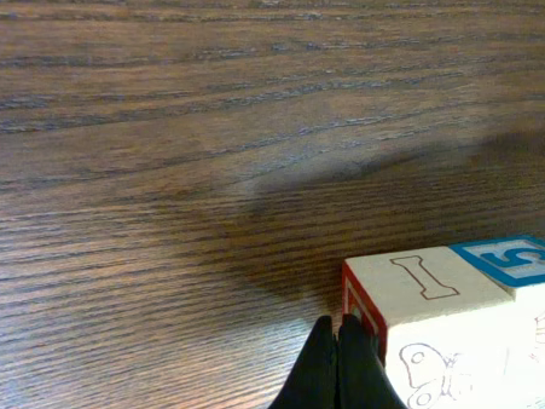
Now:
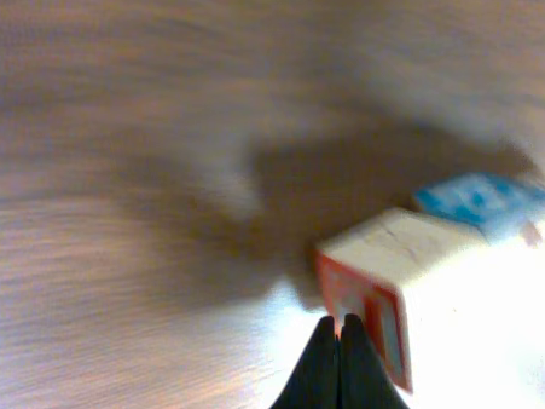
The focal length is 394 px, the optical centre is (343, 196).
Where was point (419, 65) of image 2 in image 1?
[500, 85]
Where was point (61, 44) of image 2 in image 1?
[193, 63]
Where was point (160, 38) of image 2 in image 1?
[274, 58]
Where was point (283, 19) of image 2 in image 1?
[380, 42]
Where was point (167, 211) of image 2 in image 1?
[265, 216]
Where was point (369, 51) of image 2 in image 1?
[454, 71]
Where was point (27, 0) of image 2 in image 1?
[171, 26]
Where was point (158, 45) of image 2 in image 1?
[272, 65]
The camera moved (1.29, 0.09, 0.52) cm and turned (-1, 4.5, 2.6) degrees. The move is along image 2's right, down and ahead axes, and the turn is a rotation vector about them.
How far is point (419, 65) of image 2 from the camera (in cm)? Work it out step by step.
Match in image 1: (500, 85)
Lens distortion: small
Corrected for the turn = (500, 85) rotated by (1, -4.5, -2.6) degrees = (461, 74)
Disparity in x = 461 - 419 = 42 px
Pixels from centre = 461 - 343 = 118 px
Depth = (focal length · move right - pixels from centre · move ahead) / disparity = (394 · 1.29 - 118 · 0.52) / 42 = (508.26 - 61.36) / 42 = 446.9 / 42 = 10.6 cm
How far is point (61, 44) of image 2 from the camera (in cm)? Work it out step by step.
Match in image 1: (193, 63)
Lens distortion: small
Corrected for the turn = (193, 63) rotated by (1, -4.5, -2.6) degrees = (149, 58)
Disparity in x = 149 - 61 = 88 px
Pixels from centre = 149 - 343 = -194 px
Depth = (focal length · move right - pixels from centre · move ahead) / disparity = (394 · 1.29 - (-194) · 0.52) / 88 = (508.26 - (-100.88)) / 88 = 609.14 / 88 = 6.9 cm
